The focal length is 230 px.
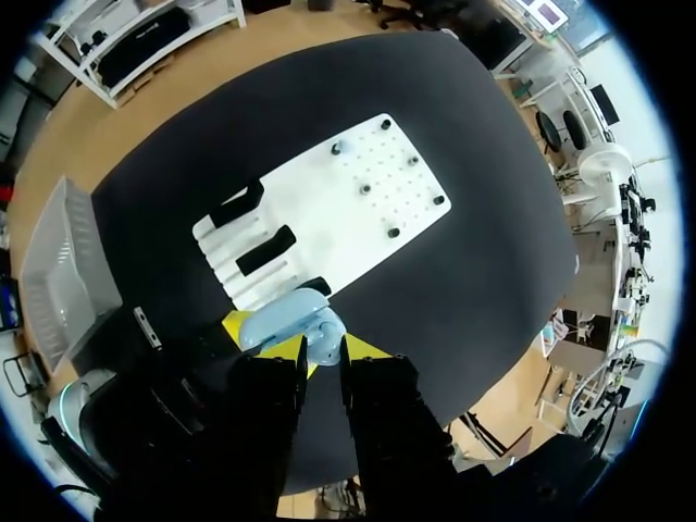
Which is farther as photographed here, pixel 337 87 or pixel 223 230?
pixel 337 87

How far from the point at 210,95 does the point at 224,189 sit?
172 millimetres

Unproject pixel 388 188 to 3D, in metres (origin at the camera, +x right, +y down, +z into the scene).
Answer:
(0.068, -0.080, 0.268)

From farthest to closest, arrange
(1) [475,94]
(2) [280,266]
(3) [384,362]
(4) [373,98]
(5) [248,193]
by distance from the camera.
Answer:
(1) [475,94], (4) [373,98], (2) [280,266], (5) [248,193], (3) [384,362]

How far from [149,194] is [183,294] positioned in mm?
151

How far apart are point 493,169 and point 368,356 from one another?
0.368 m

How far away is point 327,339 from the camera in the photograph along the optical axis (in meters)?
0.112

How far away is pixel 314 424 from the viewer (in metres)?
0.254

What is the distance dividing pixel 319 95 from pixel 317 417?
0.443m

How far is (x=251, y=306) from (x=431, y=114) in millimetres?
368

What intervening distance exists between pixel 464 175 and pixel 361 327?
261mm

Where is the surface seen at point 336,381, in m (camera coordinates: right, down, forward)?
(0.004, 0.161, 0.260)

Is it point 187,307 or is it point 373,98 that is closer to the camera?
point 187,307

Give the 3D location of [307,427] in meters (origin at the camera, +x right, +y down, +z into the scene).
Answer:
(-0.036, 0.242, 0.252)

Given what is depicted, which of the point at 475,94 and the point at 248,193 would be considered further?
the point at 475,94

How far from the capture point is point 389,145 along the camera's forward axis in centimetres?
27.0

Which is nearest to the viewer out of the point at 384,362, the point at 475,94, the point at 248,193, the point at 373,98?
the point at 384,362

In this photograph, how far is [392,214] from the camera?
0.267 metres

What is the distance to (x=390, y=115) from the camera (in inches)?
10.87

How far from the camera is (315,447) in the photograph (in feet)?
0.828

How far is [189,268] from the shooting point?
0.243 meters

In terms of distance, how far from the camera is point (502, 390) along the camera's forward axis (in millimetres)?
722

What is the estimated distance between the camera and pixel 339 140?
0.263m
